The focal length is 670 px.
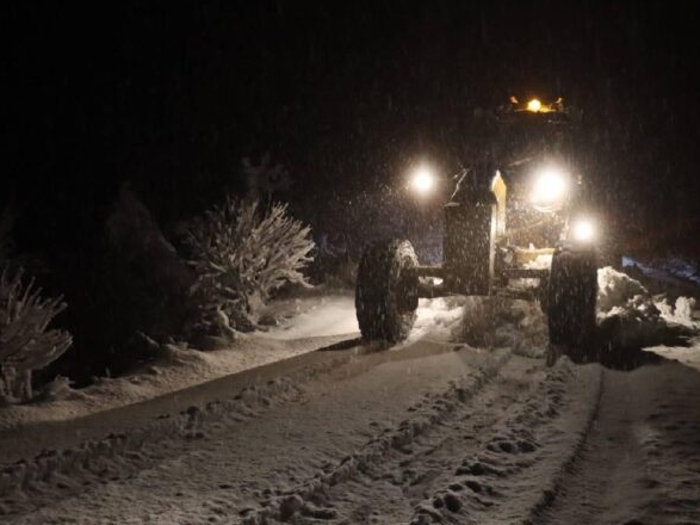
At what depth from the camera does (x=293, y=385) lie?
274 inches

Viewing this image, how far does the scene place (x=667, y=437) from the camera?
16.7ft

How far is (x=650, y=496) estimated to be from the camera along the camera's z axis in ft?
13.2

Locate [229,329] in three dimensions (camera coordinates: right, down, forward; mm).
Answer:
(-1768, 994, 10070)

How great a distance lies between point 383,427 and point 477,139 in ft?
21.3

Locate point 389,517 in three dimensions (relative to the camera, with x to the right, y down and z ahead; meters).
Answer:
(0.23, 1.49, 3.92)

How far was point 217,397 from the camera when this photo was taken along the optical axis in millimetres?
6608

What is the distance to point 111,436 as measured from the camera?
5.32 metres

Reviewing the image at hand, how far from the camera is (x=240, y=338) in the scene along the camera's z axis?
32.6 ft

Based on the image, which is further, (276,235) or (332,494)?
(276,235)

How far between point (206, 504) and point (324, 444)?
1.21m

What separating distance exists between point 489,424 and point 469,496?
5.00ft

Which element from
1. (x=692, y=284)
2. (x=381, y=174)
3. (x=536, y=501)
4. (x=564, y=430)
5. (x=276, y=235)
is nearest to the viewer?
(x=536, y=501)

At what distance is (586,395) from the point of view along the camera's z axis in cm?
636

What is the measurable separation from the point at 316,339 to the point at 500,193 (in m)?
3.54

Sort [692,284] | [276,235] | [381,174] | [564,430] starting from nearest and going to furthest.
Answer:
1. [564,430]
2. [276,235]
3. [692,284]
4. [381,174]

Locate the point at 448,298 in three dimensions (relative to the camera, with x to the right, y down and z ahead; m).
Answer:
(1.86, 0.68, 12.53)

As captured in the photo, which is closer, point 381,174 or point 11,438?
point 11,438

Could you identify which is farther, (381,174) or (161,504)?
(381,174)

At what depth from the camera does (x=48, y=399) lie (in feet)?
21.9

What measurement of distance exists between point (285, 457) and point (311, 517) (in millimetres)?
979

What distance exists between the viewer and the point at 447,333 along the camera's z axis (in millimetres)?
9863

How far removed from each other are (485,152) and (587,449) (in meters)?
6.39
